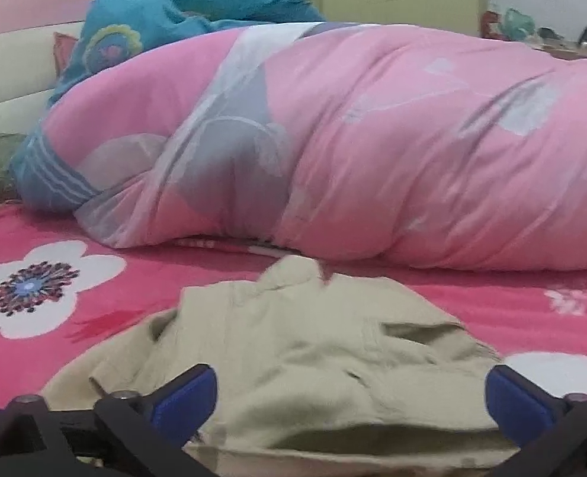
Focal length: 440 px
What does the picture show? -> A gripper with two blue-padded fingers is over a crumpled beige garment on a bed, with a bundled pink and grey duvet behind it.
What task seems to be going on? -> Handling or folding clothing
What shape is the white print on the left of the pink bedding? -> Flower
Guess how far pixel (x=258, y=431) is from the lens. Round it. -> 16 centimetres
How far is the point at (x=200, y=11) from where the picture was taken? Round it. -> 78 centimetres
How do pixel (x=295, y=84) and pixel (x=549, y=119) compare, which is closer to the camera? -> Pixel (x=549, y=119)
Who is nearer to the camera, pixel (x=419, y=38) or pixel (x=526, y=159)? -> Pixel (x=526, y=159)
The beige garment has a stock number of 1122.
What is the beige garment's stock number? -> The beige garment's stock number is 1122.
